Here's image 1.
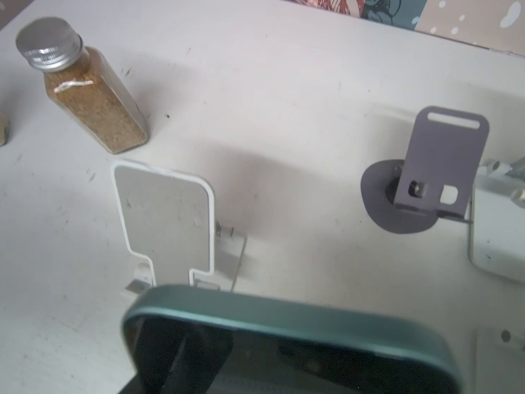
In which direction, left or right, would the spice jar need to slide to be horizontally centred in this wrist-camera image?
Right
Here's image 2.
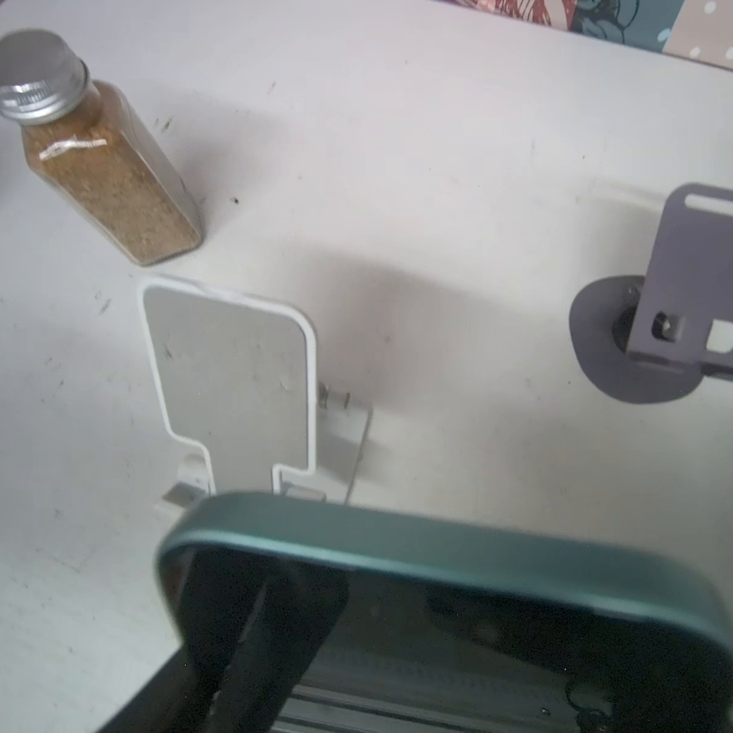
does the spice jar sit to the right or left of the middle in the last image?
Left
